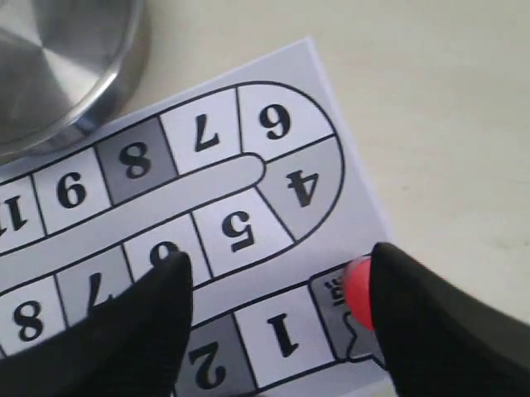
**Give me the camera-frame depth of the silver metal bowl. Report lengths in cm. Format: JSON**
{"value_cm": 28}

